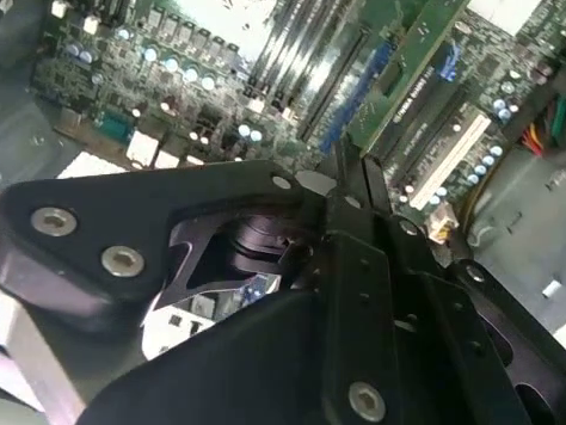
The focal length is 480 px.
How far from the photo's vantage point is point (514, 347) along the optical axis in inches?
4.04

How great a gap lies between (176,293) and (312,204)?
0.140ft

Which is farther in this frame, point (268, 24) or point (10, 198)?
point (268, 24)

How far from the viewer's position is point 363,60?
0.311m

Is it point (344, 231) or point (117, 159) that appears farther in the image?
point (117, 159)

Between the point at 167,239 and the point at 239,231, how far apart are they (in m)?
0.030

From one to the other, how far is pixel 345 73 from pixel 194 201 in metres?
0.246

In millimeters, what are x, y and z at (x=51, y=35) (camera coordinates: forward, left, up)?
(321, 154, 118)

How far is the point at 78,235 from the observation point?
7.5 cm

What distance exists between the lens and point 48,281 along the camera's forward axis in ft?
0.230

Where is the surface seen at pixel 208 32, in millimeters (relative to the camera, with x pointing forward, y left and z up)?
(309, 48, 117)

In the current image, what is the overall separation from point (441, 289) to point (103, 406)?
0.221ft

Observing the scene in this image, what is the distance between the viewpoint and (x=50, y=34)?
321 mm

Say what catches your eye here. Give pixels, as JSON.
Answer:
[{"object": "ram", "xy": [435, 25]}]

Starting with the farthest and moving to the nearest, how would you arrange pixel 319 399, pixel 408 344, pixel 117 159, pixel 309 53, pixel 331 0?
pixel 117 159 → pixel 309 53 → pixel 331 0 → pixel 408 344 → pixel 319 399

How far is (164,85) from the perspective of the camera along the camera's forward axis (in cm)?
33.4

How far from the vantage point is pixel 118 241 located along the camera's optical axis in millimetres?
78

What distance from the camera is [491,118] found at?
1.061ft
